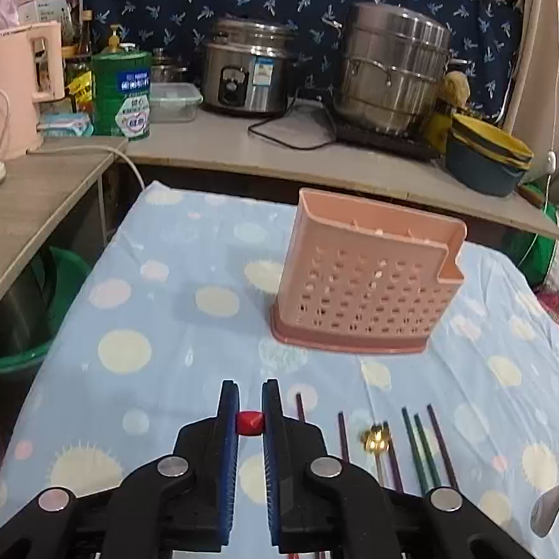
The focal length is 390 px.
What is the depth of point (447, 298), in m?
0.370
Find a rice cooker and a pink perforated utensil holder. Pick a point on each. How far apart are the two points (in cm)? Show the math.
Rice cooker: pixel (250, 57), depth ≈ 82.7 cm
Pink perforated utensil holder: pixel (369, 280), depth ≈ 34.6 cm
Difference across the image ≈ 56.5 cm
Depth difference = 82.7 − 34.6 = 48.1 cm
Straight-line distance = √(difference across the image² + depth difference²) = √(56.5² + 48.1²) = 74.2 cm
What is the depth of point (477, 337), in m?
0.445
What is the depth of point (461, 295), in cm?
51.4
